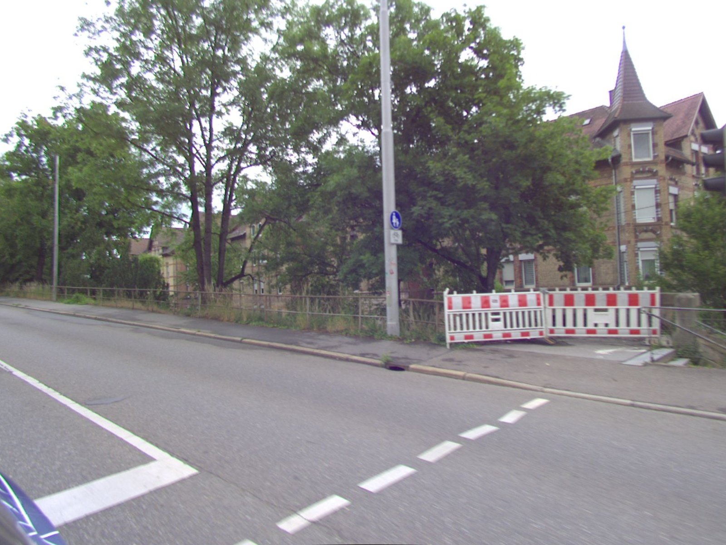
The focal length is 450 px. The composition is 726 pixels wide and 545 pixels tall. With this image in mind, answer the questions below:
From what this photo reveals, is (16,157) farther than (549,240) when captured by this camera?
Yes

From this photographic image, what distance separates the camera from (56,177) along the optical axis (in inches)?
1313

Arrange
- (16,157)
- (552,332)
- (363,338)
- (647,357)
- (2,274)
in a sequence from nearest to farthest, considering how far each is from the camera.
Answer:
1. (647,357)
2. (552,332)
3. (363,338)
4. (16,157)
5. (2,274)

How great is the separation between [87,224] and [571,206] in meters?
29.7

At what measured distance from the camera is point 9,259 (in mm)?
36474

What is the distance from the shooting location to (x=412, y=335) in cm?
1075

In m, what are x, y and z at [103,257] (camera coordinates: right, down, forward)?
(-16.43, -0.92, 29.02)

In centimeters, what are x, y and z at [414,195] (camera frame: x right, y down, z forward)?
(143, -208, 1258)

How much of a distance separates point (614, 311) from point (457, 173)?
493 cm

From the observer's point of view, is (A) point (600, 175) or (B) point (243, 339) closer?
(B) point (243, 339)

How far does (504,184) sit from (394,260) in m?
3.31

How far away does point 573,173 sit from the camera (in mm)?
11440

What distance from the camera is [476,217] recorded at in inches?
426

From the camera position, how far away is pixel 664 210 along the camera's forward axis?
23268mm

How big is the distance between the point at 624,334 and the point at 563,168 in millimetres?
5513

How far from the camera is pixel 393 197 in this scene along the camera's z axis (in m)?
12.2

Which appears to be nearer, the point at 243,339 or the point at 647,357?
the point at 647,357

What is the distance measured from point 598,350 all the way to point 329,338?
5594 millimetres

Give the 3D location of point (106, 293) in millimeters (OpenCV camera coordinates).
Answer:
(-15576, 1214, 27799)

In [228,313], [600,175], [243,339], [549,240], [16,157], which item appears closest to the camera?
[243,339]

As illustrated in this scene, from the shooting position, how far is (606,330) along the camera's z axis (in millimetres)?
8973

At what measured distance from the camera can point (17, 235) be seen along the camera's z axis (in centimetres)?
3746

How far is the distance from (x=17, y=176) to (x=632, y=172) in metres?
43.7
